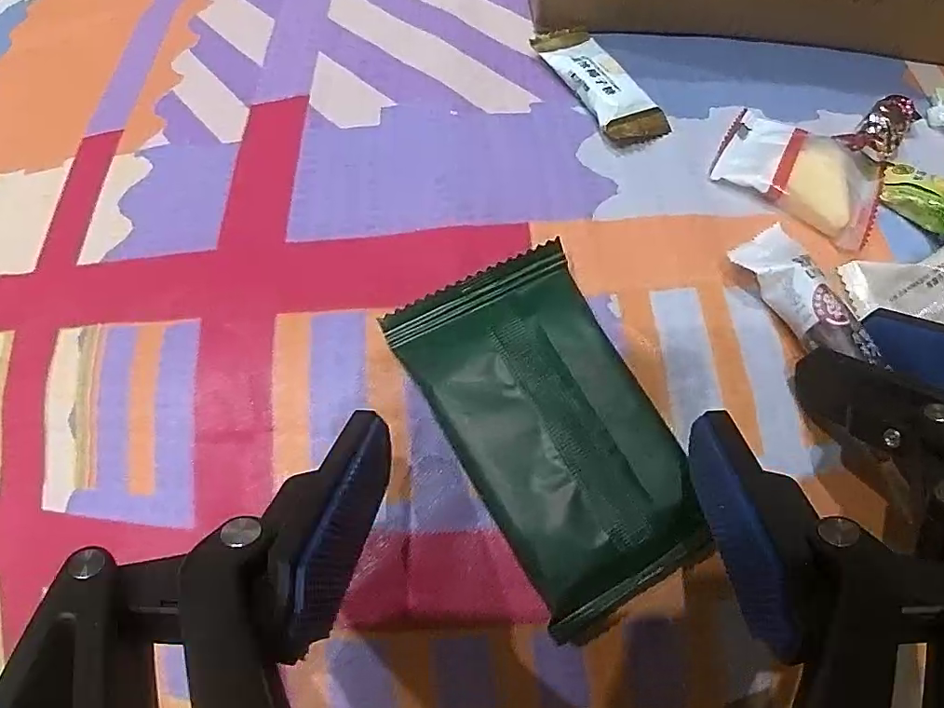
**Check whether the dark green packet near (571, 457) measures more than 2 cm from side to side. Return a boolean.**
true

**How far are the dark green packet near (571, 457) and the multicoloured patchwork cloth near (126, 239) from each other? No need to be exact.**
17 cm

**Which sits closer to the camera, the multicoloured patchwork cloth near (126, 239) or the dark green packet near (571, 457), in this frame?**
the dark green packet

